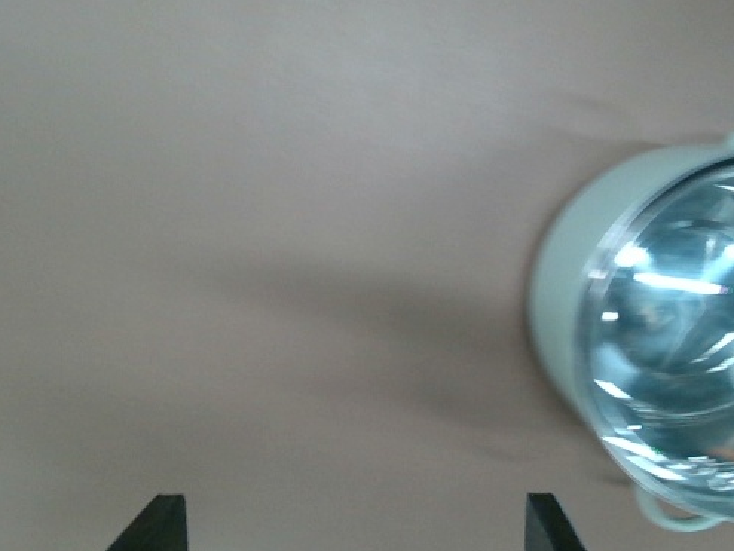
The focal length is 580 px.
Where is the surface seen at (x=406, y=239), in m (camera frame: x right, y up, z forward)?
(0.034, 0.030, 0.493)

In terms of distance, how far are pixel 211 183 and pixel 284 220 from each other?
0.068 meters

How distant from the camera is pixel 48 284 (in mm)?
511

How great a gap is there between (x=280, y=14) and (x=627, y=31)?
28.0cm

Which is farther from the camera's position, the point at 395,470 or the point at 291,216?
the point at 395,470

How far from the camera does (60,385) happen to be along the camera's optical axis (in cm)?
52.6

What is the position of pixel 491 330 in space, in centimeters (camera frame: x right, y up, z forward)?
(11.0, -4.9, 50.4)

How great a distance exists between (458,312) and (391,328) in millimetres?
60

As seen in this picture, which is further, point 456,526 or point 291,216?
point 456,526

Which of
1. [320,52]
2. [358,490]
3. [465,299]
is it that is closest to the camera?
[320,52]

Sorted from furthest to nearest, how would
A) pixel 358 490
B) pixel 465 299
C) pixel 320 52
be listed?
1. pixel 358 490
2. pixel 465 299
3. pixel 320 52

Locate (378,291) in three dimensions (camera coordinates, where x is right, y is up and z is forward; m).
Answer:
(0.010, -0.014, 0.501)

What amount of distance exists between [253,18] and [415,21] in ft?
0.425

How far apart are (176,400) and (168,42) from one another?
1.001 ft

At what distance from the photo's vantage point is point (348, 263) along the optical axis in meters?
0.498

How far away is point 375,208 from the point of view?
49.0 centimetres

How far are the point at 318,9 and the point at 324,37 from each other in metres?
0.022

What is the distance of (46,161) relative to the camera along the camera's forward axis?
19.40 inches

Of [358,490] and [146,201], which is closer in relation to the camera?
[146,201]

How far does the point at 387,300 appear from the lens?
50.2 cm

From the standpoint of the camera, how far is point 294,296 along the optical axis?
1.656 ft

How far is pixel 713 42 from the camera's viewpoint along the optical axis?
0.456 meters

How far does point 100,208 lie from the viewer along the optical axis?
49.8cm
